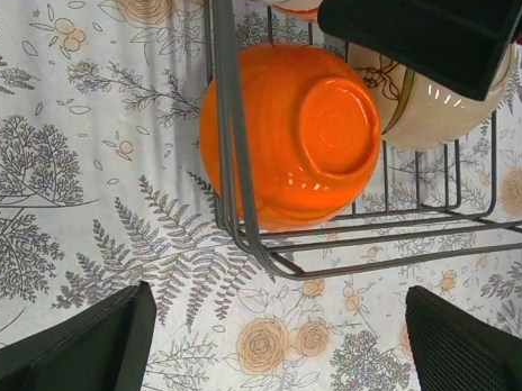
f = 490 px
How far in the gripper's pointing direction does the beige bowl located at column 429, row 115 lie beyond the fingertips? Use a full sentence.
In the gripper's forward direction, the gap from the tips to the beige bowl located at column 429, row 115 measures 17.3 cm.
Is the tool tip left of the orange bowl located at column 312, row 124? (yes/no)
yes
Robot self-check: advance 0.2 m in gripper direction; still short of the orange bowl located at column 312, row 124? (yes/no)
no
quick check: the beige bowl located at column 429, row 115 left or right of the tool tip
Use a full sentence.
To line up with the beige bowl located at column 429, row 115, the gripper must shift right.
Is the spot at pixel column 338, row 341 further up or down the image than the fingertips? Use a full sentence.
The spot at pixel column 338, row 341 is further down in the image.
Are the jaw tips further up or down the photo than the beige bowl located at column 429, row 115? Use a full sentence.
The jaw tips are further down in the photo.
